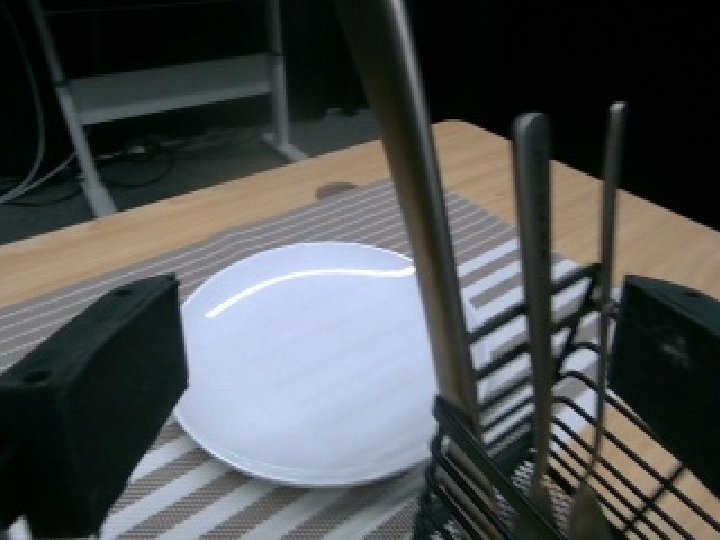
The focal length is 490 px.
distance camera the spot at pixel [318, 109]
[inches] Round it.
89 inches
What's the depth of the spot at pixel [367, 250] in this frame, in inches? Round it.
15 inches
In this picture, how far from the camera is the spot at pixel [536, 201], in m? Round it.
0.13 meters
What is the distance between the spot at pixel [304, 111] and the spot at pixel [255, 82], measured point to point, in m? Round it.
0.44 meters
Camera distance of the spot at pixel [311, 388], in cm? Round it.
29 centimeters
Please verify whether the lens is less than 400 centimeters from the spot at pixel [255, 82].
yes
